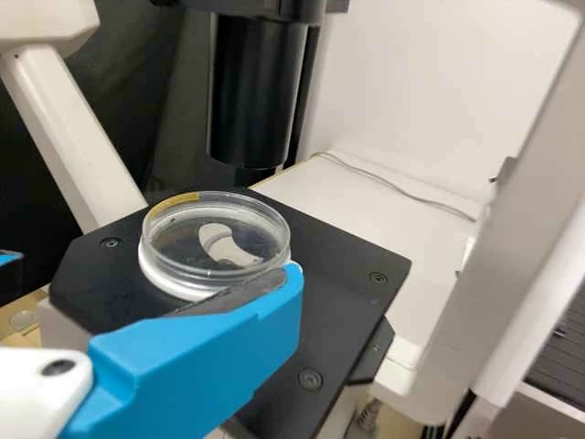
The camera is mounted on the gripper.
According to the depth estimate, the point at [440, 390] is 20.9 centimeters from the camera.
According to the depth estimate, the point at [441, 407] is 21.4 centimeters from the camera.
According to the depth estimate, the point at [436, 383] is 20.9 centimeters from the camera.
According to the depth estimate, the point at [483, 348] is 18.8 centimeters from the camera.
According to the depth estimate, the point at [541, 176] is 14.7 centimeters from the camera.
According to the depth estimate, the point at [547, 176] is 14.6 centimeters from the camera.
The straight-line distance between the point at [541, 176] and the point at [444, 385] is 11.6 centimeters.
